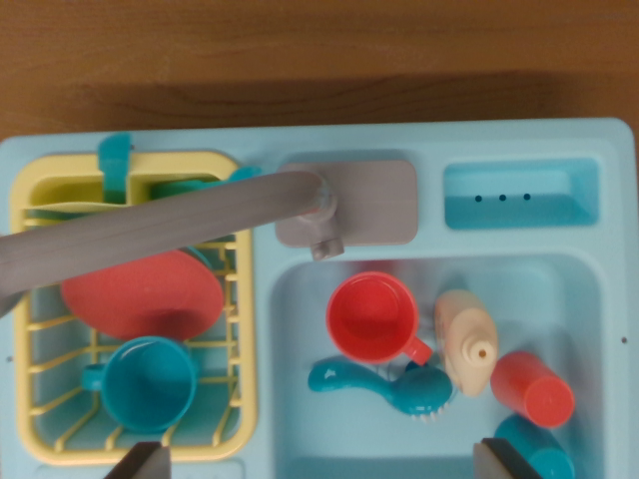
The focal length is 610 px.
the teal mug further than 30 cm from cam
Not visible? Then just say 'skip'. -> Yes
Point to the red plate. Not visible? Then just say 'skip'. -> (140,294)
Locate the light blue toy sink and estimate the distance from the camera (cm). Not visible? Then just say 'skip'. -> (608,299), 37.1 cm
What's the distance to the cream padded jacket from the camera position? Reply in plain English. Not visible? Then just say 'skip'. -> skip
